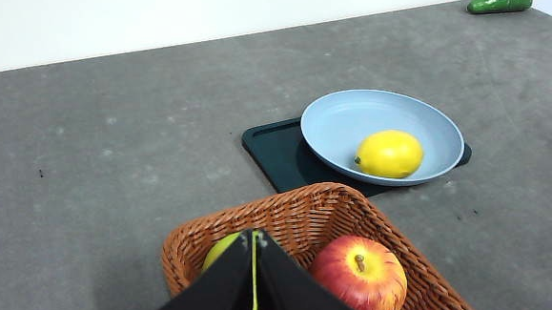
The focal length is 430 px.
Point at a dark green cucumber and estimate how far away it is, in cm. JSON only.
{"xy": [500, 2], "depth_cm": 94.7}
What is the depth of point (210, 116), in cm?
61.8
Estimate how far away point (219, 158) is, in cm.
54.6
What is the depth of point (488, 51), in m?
0.814
